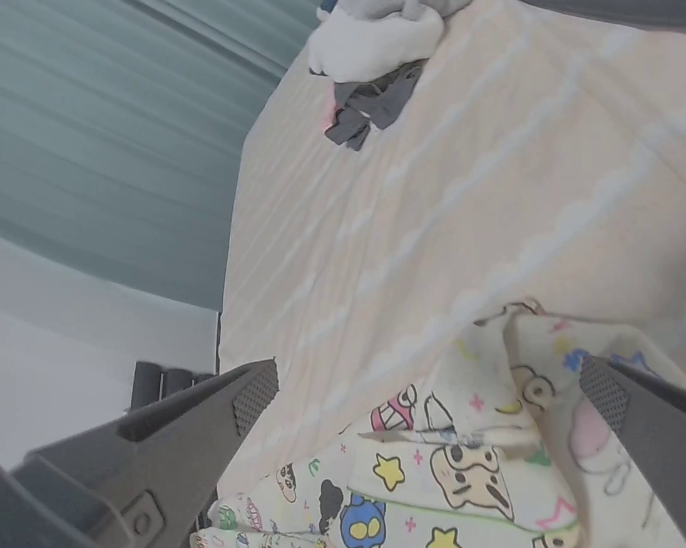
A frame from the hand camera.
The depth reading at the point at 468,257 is 20.1 cm.
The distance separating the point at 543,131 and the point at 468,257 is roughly 9.7 cm.
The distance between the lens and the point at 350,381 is 27.9 cm.
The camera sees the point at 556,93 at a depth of 15.8 cm.
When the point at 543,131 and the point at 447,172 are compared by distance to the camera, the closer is the point at 543,131.
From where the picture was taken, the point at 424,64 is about 30.0 cm away.
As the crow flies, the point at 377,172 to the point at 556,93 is 19.5 cm.
